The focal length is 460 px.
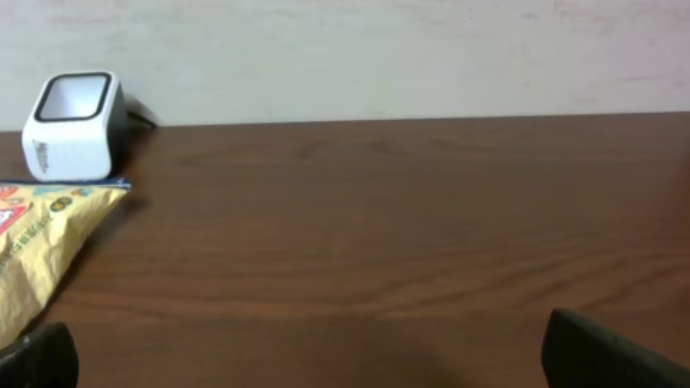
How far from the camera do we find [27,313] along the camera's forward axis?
11.46 inches

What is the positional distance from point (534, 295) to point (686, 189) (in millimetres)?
250

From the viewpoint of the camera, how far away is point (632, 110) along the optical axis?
0.65 m

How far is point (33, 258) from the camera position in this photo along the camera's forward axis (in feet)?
1.01

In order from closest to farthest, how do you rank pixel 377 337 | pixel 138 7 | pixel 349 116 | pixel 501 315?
pixel 377 337 < pixel 501 315 < pixel 138 7 < pixel 349 116

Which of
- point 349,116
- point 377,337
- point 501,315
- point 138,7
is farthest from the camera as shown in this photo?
point 349,116

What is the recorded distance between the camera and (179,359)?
283 mm

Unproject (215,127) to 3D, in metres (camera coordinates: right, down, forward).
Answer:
(-0.173, -0.088, 0.594)

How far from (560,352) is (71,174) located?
49.7 cm

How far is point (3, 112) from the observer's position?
0.57 m

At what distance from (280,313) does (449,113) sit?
405 mm

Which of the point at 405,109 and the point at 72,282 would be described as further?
the point at 405,109

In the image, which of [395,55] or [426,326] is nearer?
[426,326]

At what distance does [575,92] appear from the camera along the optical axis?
62.7 cm

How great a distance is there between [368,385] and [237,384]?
0.08 m

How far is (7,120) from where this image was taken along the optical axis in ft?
1.88

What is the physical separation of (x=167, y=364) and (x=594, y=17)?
1.979 feet

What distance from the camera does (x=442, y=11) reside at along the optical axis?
1.834 feet

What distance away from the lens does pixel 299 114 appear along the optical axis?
607mm

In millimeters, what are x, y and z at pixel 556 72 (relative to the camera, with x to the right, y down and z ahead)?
(268, -155, 611)

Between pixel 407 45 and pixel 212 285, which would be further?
pixel 407 45

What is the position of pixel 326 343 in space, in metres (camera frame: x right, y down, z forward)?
(-0.013, 0.097, 0.298)

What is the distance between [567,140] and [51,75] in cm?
64.6
